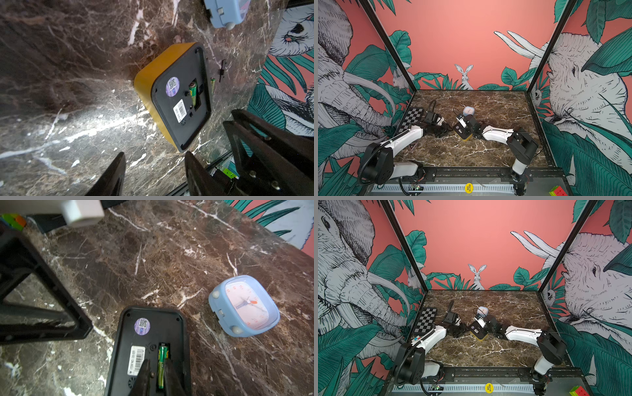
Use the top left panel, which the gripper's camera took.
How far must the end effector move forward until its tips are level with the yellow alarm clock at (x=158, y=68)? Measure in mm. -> 64 millimeters
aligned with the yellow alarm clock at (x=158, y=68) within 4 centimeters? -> No
